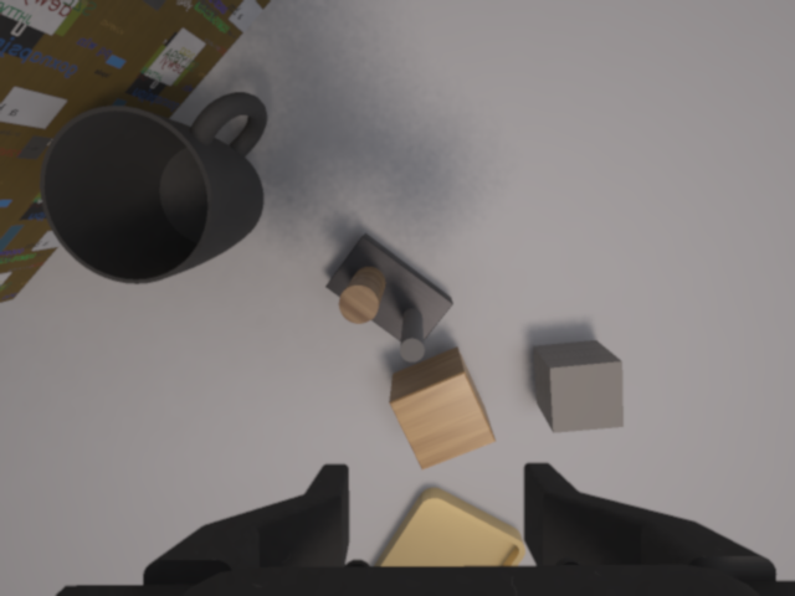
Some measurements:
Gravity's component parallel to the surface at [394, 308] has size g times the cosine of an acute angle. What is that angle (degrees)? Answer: 90 deg
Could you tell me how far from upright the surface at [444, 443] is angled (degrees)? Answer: 90 deg
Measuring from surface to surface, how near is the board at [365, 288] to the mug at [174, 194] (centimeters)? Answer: 5.3 cm
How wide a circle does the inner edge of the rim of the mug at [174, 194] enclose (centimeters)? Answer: 6.9 cm
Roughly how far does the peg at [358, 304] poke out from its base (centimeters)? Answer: 5.6 cm
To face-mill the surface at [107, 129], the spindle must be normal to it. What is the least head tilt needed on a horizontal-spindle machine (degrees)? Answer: 1 deg
